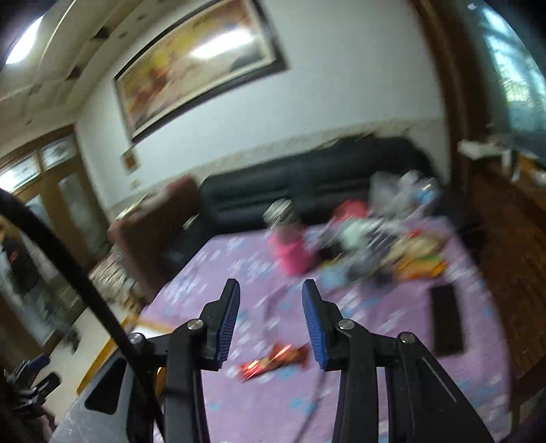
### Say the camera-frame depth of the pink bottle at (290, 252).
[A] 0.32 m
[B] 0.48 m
B

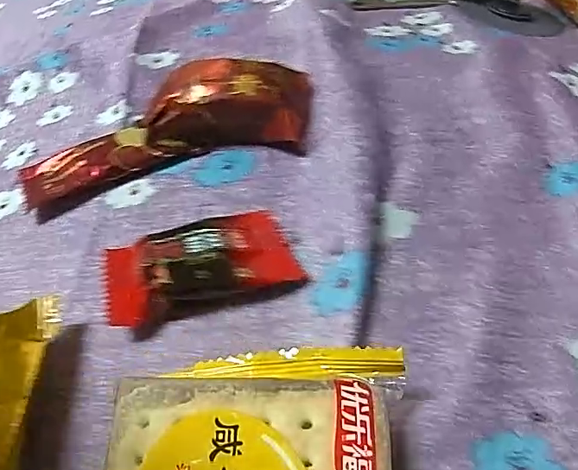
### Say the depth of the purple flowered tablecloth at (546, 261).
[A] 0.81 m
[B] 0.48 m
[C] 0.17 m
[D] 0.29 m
C

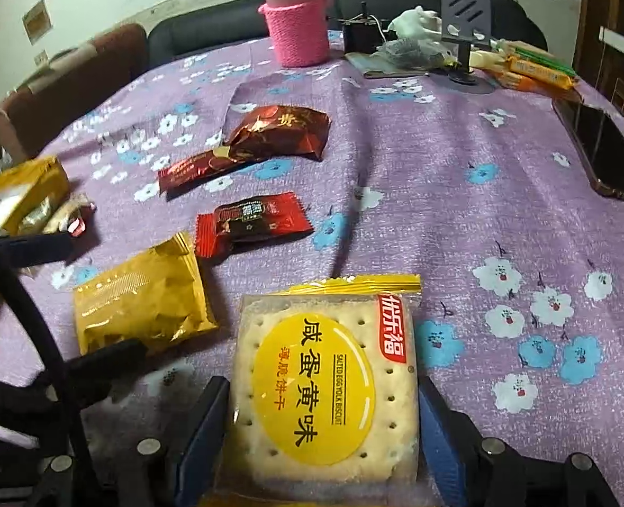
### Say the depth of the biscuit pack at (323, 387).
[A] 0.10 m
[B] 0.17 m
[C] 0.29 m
A

